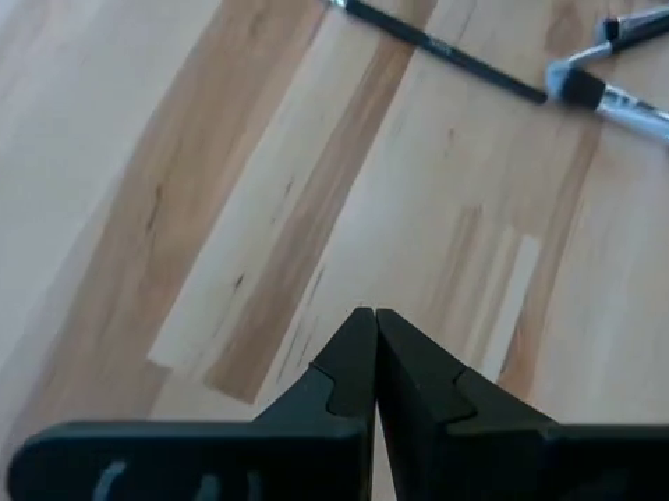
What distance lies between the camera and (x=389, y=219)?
0.632 feet

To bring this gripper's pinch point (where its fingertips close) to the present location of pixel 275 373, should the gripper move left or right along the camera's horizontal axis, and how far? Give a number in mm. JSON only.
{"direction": "left", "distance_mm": 34}

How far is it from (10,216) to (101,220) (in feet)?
0.107

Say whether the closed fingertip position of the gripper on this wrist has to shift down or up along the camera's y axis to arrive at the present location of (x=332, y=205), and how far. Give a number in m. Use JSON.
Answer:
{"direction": "up", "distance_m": 0.039}

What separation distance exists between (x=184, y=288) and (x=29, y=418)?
6.9cm

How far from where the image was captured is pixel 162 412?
0.542ft

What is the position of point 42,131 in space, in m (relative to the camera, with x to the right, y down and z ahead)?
(-0.116, -0.047, 0.179)

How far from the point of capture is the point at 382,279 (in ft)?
0.613

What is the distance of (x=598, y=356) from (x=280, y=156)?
0.534 feet

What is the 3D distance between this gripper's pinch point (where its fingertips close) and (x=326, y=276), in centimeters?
7.7

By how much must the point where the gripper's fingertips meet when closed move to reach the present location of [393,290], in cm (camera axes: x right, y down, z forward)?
(1.3, -0.4, 7.7)

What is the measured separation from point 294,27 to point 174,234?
0.356 feet

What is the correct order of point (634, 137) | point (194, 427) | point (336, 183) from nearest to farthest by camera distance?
point (194, 427) < point (336, 183) < point (634, 137)

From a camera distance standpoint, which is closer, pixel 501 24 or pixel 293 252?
pixel 293 252

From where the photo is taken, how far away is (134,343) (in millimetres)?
169

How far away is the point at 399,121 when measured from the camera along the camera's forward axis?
0.203 m

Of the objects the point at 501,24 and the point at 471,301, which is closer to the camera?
the point at 471,301

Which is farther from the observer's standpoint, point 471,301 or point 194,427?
point 471,301

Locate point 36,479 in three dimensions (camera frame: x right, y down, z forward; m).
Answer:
(-0.023, 0.018, 0.035)

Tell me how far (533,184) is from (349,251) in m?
0.093

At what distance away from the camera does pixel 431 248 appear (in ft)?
0.633

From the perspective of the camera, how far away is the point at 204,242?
180 millimetres

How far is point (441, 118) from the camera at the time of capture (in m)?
0.206

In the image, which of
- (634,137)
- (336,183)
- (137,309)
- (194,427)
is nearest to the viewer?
(194,427)

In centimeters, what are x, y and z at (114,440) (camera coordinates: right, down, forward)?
(-1.7, 1.4, 3.4)

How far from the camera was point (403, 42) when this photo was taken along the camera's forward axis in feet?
0.693
